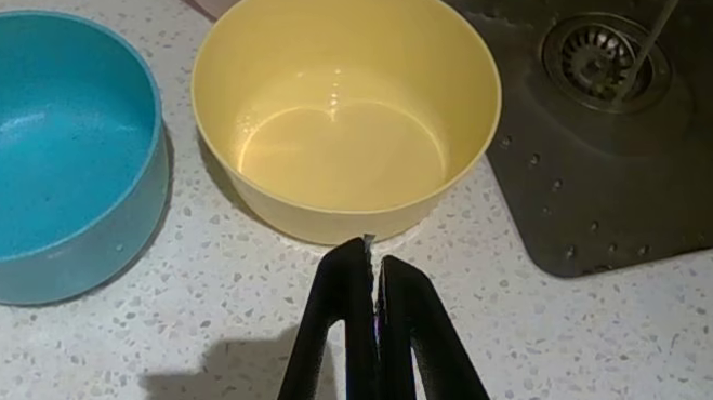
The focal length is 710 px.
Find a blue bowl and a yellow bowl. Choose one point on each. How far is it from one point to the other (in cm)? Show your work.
Blue bowl: pixel (7, 150), depth ≈ 31.3 cm
Yellow bowl: pixel (343, 78), depth ≈ 33.6 cm
Offset in the image plane ≈ 15.6 cm
Depth offset = 33.6 − 31.3 = 2.3 cm
Straight-line distance = √(offset in the image plane² + depth offset²) = √(15.6² + 2.3²) = 15.8 cm
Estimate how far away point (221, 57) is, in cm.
30.0
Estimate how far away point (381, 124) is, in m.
0.33
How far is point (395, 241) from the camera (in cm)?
30.8
